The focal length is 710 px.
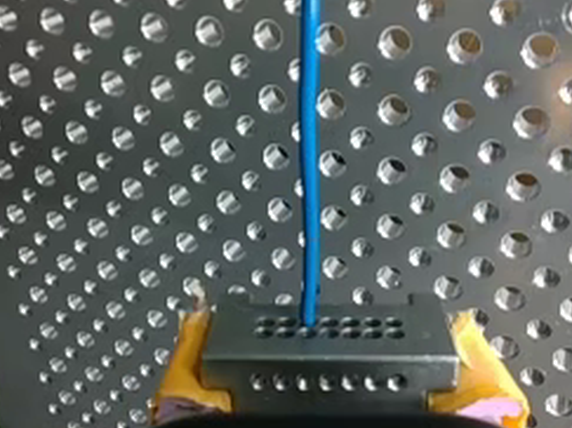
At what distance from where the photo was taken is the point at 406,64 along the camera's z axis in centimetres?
20.6

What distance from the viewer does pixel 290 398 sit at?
0.123 m

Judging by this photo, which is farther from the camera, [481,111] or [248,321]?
[481,111]

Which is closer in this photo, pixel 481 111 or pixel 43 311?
pixel 481 111

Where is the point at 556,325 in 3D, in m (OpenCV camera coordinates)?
(0.088, 0.036, 0.225)

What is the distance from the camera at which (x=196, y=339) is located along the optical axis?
0.135 meters

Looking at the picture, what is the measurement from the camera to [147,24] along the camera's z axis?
235 mm

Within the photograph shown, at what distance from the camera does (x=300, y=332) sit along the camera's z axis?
0.421 ft

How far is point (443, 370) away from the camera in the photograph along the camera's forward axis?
0.120 m

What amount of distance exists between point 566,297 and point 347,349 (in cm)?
12.4

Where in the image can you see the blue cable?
(309, 114)

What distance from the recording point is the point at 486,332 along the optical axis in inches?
9.33

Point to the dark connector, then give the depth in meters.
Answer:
(330, 344), 0.124 meters

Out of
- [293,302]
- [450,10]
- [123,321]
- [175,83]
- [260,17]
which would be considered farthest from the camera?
[123,321]

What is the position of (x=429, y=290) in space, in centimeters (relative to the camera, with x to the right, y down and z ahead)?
(4.9, 2.6, 23.8)

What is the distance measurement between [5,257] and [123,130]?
9.8 centimetres

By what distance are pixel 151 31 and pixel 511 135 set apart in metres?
0.120

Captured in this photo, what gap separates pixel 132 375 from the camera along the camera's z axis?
32.0 cm

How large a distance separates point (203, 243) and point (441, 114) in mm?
105
